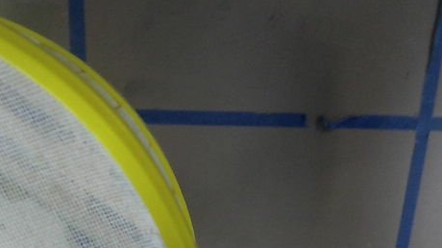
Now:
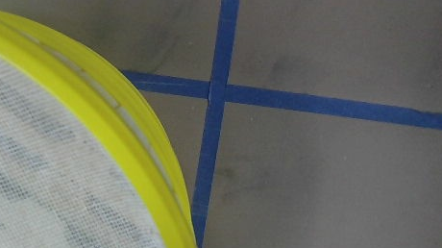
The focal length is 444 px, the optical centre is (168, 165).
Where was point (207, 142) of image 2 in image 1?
hidden
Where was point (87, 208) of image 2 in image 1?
moved
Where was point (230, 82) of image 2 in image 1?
hidden
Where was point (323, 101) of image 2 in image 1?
[171, 113]
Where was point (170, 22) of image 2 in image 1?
hidden
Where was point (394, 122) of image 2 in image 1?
[236, 125]
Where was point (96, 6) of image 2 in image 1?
out of view
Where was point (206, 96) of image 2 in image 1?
hidden
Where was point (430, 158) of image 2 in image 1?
[272, 151]
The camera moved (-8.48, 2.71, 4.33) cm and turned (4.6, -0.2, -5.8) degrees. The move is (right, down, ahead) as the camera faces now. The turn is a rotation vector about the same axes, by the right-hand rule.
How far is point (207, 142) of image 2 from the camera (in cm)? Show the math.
Match in image 1: hidden, so can't triangulate
Depth by eye: about 26.2 cm
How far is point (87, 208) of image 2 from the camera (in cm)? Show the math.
Match in image 1: it moved, so can't triangulate
Depth by eye: about 15.8 cm
